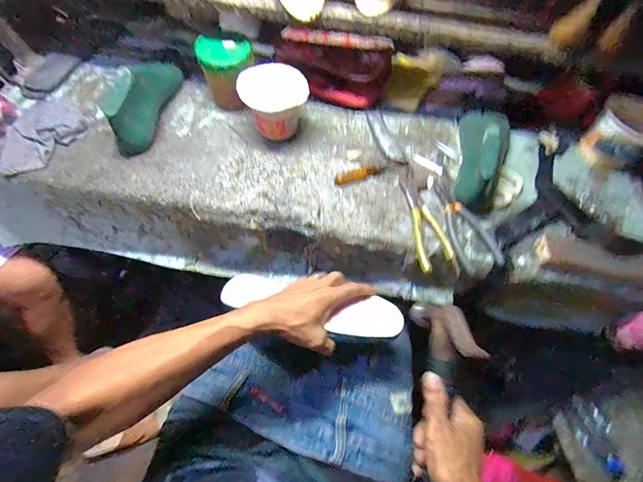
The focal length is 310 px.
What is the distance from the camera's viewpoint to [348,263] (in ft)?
1.794

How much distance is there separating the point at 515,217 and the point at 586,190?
0.182m

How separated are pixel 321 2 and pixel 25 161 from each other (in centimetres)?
61.4

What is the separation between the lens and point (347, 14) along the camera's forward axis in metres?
0.476

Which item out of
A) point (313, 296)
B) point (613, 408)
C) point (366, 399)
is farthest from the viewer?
point (613, 408)

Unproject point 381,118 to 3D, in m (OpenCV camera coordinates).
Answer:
(0.117, -0.239, 0.613)

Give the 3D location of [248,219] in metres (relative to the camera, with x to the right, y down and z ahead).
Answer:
(-0.117, -0.035, 0.504)

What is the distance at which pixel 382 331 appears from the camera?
1.461 ft

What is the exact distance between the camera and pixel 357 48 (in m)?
0.661

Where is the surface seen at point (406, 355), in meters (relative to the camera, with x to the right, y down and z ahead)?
(0.144, 0.196, 0.535)

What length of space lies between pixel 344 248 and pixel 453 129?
330 mm

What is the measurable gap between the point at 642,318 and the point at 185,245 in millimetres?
801

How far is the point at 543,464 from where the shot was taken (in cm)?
81.9

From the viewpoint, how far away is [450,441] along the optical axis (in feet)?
1.133

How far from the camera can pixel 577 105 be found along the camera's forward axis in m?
0.605

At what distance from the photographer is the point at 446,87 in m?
0.652

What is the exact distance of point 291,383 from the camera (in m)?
0.519

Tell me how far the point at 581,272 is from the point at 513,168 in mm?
208

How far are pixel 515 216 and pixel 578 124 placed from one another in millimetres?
276

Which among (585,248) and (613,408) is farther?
(613,408)

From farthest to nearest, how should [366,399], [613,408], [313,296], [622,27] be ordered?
[613,408] → [622,27] → [366,399] → [313,296]

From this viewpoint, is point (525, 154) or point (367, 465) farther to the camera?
point (525, 154)
